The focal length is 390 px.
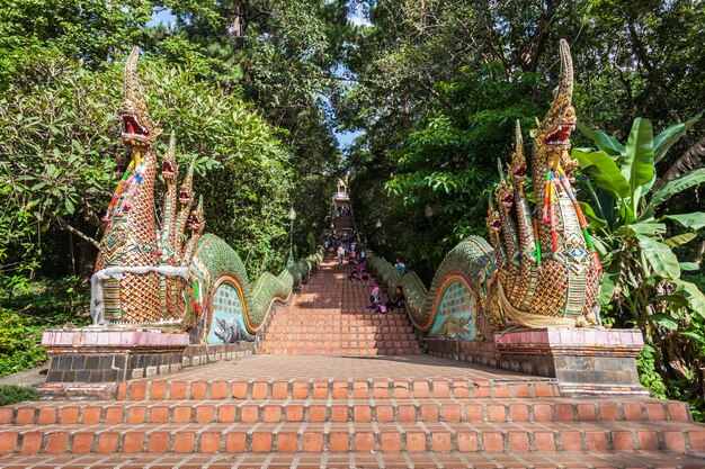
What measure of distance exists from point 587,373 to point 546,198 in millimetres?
1988

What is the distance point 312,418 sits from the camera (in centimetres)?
358

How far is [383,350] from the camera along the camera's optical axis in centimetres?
938

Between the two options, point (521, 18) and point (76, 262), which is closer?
point (521, 18)

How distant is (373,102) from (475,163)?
7826 mm

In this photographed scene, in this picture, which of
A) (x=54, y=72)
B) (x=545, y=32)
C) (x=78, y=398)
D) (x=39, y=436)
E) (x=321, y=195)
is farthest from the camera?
(x=321, y=195)

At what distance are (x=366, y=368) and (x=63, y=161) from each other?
6683mm

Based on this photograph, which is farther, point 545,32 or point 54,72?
point 545,32

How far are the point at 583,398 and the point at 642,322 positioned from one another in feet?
8.99

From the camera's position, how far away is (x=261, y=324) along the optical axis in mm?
9594

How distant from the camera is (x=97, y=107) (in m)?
7.62

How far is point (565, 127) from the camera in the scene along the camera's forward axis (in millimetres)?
4469

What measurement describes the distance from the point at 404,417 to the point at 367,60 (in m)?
17.2

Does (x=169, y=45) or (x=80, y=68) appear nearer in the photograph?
(x=80, y=68)

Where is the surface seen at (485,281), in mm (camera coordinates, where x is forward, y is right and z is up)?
(5816, 2010, -712)

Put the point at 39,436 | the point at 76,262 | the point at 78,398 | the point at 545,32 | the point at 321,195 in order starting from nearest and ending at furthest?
1. the point at 39,436
2. the point at 78,398
3. the point at 545,32
4. the point at 76,262
5. the point at 321,195

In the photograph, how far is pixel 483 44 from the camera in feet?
39.0

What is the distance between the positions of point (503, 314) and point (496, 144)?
5426 mm

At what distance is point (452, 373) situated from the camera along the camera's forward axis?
468 cm

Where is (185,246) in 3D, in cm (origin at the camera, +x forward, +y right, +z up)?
(613, -266, -20)

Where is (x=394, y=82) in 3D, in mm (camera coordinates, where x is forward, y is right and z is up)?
(13289, 1453, 5231)

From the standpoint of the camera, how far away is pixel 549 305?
14.6ft

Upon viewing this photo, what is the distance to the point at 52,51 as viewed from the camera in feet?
27.8
